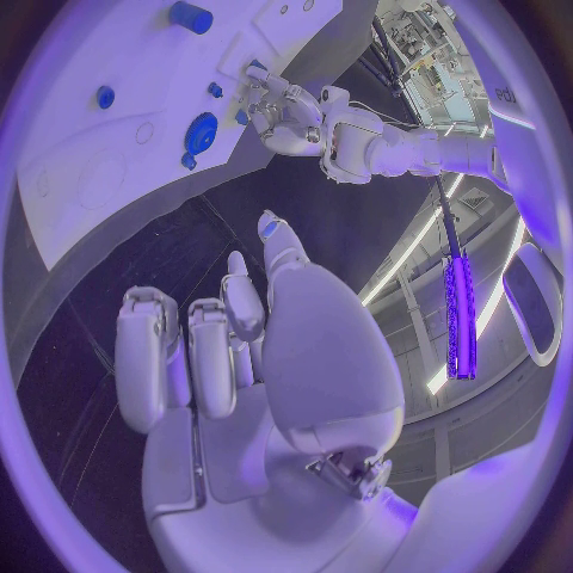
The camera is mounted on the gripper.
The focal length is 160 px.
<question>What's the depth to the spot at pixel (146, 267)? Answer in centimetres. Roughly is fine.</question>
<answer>55 centimetres</answer>
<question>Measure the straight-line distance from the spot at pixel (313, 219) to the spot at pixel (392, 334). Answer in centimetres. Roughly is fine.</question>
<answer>252 centimetres</answer>
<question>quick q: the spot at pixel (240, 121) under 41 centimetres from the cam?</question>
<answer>yes</answer>
